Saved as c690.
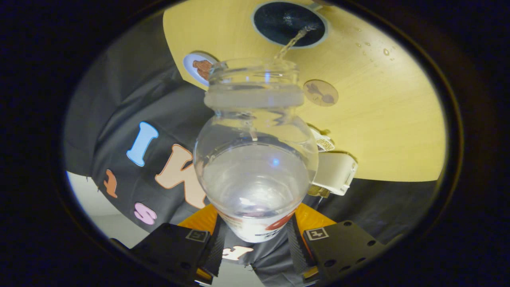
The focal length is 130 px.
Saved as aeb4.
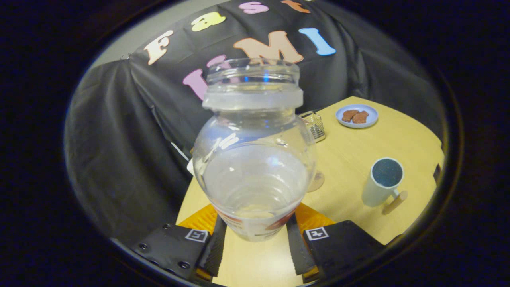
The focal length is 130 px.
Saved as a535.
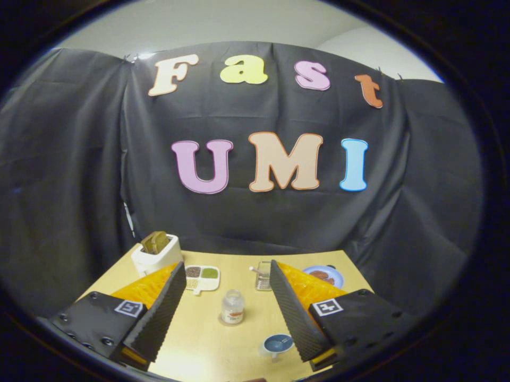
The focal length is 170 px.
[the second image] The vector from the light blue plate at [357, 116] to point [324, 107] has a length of 33.3 centimeters.
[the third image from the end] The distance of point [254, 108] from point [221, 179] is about 4.3 centimeters.
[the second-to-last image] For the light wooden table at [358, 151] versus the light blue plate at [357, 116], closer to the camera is the light wooden table.
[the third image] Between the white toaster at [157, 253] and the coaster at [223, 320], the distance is 34.0 centimeters.
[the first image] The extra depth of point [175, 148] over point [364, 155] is 28.0 centimeters.
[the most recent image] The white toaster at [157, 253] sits 49.4 centimeters from the camera.
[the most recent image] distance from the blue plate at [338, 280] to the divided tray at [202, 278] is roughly 53.6 centimeters
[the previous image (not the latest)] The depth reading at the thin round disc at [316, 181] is 31.1 centimeters.
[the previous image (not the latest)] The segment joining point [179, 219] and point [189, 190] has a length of 16.9 centimeters.
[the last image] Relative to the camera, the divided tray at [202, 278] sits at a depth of 55.5 centimeters.
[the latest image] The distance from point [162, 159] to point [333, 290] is 85.6 centimeters.
